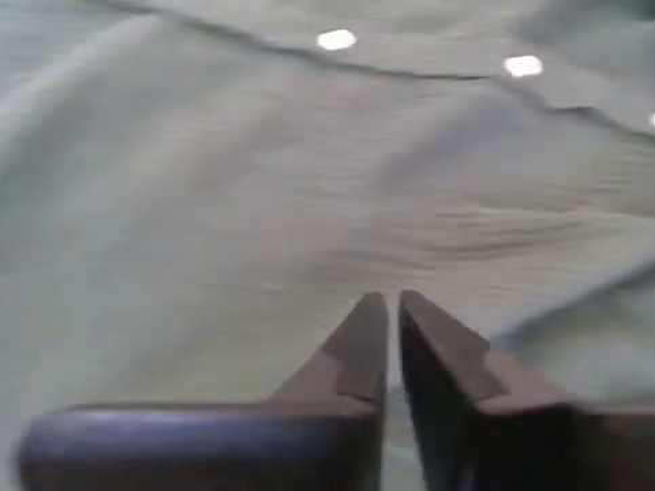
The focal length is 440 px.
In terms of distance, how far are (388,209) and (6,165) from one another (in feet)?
0.57

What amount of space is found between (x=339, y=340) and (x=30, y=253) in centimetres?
17.5

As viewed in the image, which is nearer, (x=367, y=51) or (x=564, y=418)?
(x=564, y=418)

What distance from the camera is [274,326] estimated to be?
0.19 m

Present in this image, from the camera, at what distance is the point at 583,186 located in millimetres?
220

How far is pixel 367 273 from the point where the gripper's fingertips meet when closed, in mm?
90

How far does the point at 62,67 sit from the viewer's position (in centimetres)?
21.9

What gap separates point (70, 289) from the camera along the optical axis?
192mm

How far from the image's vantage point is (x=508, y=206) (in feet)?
0.69

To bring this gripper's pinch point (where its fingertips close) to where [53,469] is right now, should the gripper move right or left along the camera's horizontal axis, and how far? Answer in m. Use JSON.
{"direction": "left", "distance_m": 0.037}

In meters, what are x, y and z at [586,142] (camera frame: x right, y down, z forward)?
(0.138, -0.055, 0.229)

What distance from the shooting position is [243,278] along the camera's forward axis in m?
0.20

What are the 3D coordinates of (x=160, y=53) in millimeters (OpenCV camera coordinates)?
(-84, -97, 225)

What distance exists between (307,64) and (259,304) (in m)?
0.12

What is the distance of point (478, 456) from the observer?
0.06 metres

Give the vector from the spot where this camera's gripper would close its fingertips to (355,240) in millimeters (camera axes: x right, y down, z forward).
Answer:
(-2, -21, 93)

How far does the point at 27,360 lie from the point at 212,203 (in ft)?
0.32

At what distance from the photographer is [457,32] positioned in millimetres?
243

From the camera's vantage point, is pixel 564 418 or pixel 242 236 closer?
pixel 564 418

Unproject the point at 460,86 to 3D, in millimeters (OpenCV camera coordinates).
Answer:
(71, -84, 232)

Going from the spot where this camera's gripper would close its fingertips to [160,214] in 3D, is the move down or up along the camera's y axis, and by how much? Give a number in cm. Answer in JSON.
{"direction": "up", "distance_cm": 3.2}

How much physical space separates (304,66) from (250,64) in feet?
0.09

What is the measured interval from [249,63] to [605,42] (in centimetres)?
20.2

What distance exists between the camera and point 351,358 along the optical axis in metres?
0.07
